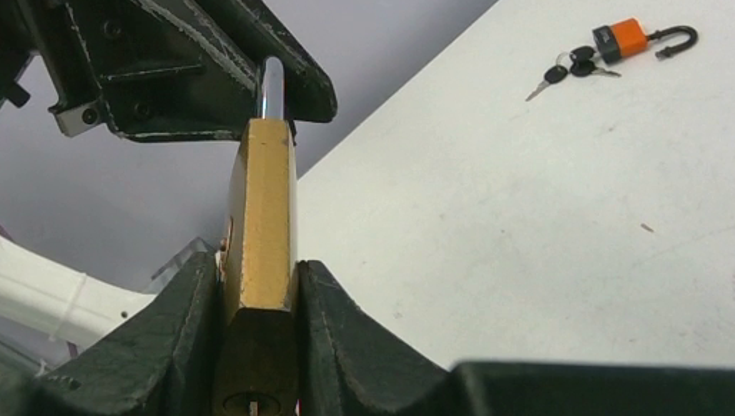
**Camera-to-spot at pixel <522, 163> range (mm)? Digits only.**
672

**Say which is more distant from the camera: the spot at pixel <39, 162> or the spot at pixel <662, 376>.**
spot at pixel <39, 162>

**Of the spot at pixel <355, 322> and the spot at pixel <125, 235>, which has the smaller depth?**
spot at pixel <355, 322>

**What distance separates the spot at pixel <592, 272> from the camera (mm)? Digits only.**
563

